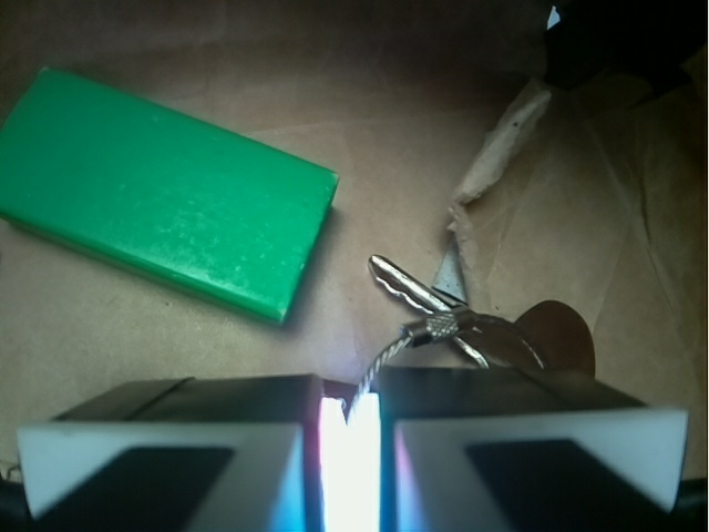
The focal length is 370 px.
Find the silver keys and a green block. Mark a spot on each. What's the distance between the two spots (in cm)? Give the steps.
Silver keys: pixel (466, 326), depth: about 7.7 cm
Green block: pixel (162, 188), depth: about 6.1 cm
Offset in the image plane: about 6.3 cm
Depth offset = 7.7 - 6.1 = 1.6 cm
Straight-line distance = sqrt(offset in the image plane^2 + depth offset^2) = sqrt(6.3^2 + 1.6^2) = 6.5 cm
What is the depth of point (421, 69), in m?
0.092
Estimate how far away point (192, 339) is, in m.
0.068
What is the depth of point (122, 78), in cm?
7.6
